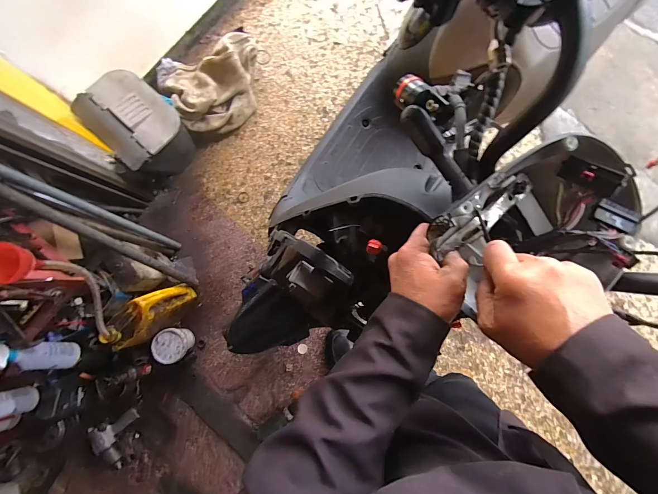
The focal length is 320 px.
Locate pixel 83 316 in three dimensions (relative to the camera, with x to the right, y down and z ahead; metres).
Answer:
(-0.822, 0.233, 1.068)

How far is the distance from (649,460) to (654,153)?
5.539ft

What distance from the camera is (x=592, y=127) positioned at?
4.319 ft

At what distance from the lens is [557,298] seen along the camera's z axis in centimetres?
23.1

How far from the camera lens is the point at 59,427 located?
3.728ft

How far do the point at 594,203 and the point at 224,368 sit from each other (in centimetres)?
124.9

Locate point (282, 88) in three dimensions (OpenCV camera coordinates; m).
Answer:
(-0.202, -0.693, 1.388)

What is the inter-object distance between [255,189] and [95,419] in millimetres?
1065

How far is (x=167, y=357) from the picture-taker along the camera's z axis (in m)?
1.14

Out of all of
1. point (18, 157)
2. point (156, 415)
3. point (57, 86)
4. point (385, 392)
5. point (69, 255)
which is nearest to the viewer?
point (385, 392)

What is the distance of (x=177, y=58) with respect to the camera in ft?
4.68

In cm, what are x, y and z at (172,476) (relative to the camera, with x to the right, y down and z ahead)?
(-58.5, 85.6, 118.7)

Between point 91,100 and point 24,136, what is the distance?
40.8 cm

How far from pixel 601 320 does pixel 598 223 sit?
0.14m

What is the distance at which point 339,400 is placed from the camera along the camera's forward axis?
0.28 metres

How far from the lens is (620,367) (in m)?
0.21

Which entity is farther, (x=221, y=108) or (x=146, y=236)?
(x=221, y=108)

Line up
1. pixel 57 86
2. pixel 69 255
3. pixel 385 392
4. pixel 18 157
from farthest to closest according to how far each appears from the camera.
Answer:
pixel 57 86
pixel 69 255
pixel 18 157
pixel 385 392

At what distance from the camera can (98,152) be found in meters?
1.11

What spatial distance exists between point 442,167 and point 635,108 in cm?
166.6

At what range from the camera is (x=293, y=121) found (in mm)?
1363

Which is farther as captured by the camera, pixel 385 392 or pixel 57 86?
pixel 57 86

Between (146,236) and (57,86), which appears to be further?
(57,86)
